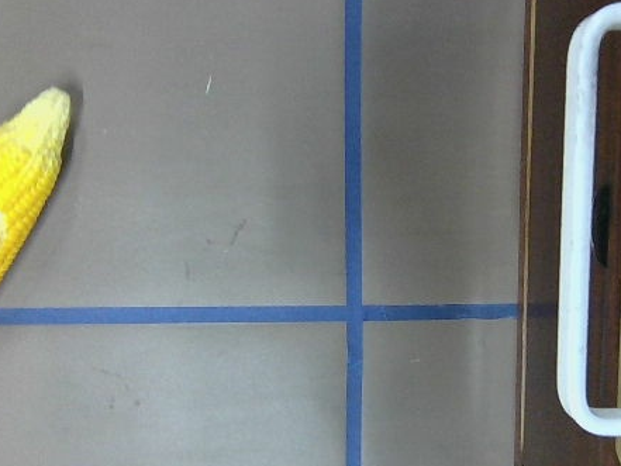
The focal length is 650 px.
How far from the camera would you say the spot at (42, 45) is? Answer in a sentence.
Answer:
The distance between the lens and the spot at (42, 45) is 15.1 inches.
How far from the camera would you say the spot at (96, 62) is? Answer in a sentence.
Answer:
The distance between the lens and the spot at (96, 62) is 15.2 inches.
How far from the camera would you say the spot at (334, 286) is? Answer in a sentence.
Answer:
The distance between the lens and the spot at (334, 286) is 15.7 inches.
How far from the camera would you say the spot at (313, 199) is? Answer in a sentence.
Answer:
The distance between the lens and the spot at (313, 199) is 15.6 inches.
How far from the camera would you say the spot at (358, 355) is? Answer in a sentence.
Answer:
The distance between the lens and the spot at (358, 355) is 15.9 inches.
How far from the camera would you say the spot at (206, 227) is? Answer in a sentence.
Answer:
The distance between the lens and the spot at (206, 227) is 15.5 inches.
